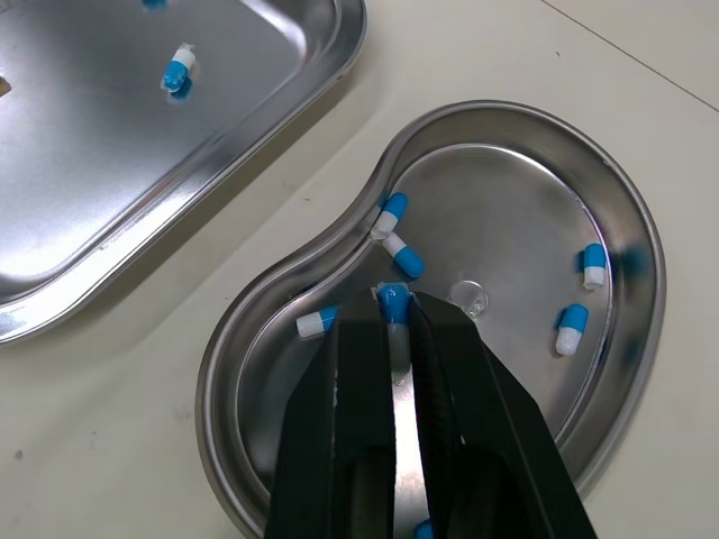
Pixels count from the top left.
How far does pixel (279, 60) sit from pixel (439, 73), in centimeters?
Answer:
7.7 cm
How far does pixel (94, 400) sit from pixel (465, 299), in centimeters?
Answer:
13.8 cm
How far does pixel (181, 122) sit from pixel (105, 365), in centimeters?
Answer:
10.6 cm
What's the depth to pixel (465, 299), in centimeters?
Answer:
17.3 cm
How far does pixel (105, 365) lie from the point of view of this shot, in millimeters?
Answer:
152 mm
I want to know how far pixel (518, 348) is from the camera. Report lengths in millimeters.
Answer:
169 mm
